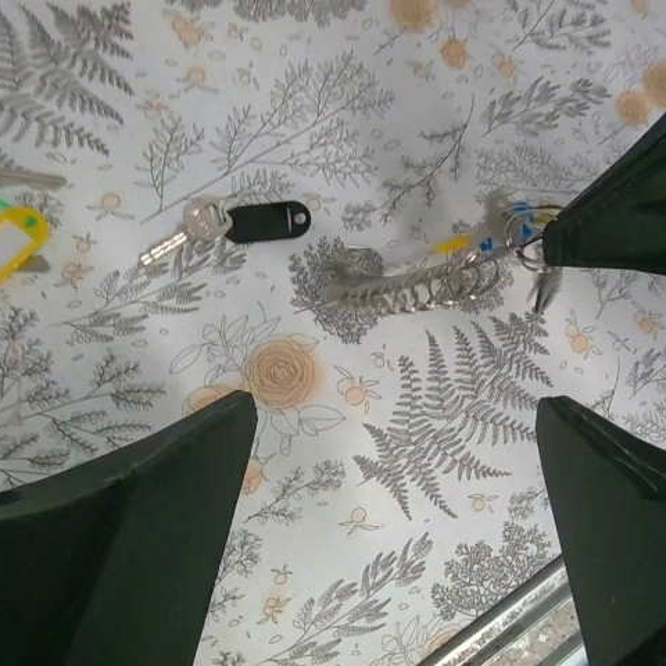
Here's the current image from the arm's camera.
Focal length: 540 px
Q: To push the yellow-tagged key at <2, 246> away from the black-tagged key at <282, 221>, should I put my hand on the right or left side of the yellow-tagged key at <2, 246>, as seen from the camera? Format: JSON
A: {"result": "right"}
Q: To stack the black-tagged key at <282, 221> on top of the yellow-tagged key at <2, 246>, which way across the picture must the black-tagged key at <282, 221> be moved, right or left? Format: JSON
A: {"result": "left"}
